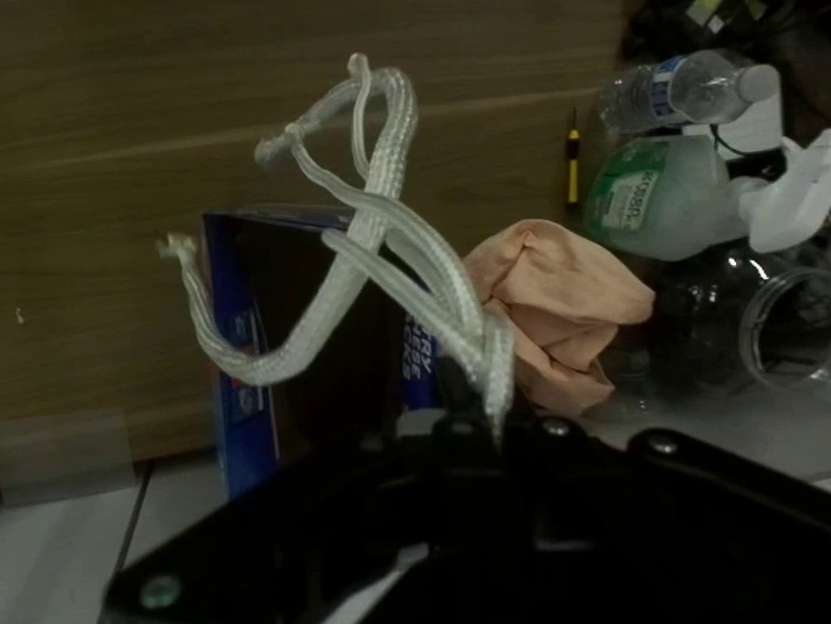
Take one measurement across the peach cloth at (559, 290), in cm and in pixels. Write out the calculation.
Actual size ≈ 19.5 cm
Endpoints: (522, 221), (612, 388)
Size in the image = √((612 - 522)² + (388 - 221)²) = 190 px
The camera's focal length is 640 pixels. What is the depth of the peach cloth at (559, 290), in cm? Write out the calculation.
Distance from the camera = focal length · actual size / size in the image = 640 · 19.5 / 190 = 65.7 cm
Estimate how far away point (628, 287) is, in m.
0.58
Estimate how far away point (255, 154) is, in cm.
64.0
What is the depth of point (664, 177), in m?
0.59
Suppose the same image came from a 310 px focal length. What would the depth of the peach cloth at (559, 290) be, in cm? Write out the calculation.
Distance from the camera = focal length · actual size / size in the image = 310 · 19.5 / 190 = 31.8 cm
